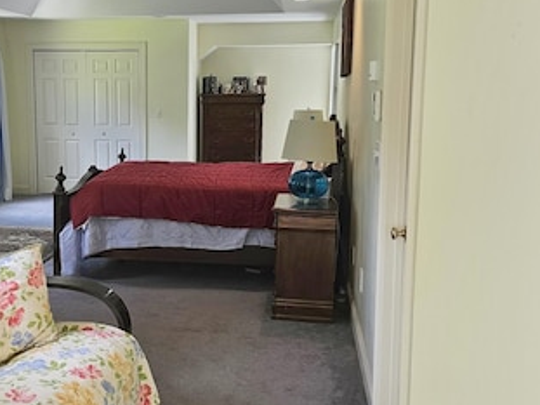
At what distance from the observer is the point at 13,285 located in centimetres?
256

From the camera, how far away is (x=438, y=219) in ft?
6.17

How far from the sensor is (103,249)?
5.00 metres

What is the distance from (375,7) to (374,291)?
131 cm

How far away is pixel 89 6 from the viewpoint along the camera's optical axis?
25.5 ft

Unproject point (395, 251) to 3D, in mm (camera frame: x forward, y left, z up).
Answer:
(2809, -470, -187)

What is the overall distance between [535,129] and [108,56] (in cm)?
761

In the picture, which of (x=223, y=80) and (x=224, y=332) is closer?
(x=224, y=332)

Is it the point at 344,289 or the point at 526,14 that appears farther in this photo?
the point at 344,289

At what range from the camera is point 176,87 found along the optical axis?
865cm

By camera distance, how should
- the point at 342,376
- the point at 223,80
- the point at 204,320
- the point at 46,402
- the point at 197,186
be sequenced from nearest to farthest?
1. the point at 46,402
2. the point at 342,376
3. the point at 204,320
4. the point at 197,186
5. the point at 223,80

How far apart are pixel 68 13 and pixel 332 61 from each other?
3859 mm

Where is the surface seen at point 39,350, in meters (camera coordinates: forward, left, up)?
(2.44, 0.83, -0.53)

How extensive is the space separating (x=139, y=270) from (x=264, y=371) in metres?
2.06

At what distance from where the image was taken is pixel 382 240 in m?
2.86

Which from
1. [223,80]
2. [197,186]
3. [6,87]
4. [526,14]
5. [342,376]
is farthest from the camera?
[223,80]

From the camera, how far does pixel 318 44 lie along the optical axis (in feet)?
32.7

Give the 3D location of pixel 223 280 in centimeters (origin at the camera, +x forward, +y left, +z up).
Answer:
(509, 35, -57)

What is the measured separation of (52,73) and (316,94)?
4.09 m

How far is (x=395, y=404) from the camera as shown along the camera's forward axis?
286 cm

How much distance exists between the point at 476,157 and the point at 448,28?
1.09ft

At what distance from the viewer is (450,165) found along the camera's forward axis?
1849 mm

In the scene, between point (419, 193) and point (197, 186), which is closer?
point (419, 193)
